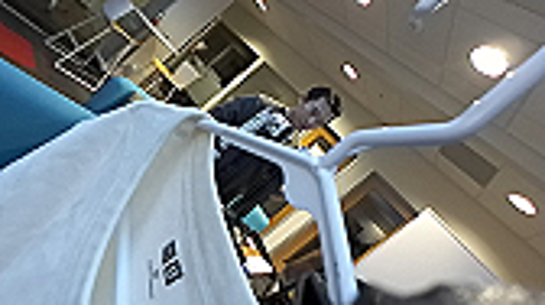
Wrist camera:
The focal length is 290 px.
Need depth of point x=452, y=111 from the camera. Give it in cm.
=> 284 cm
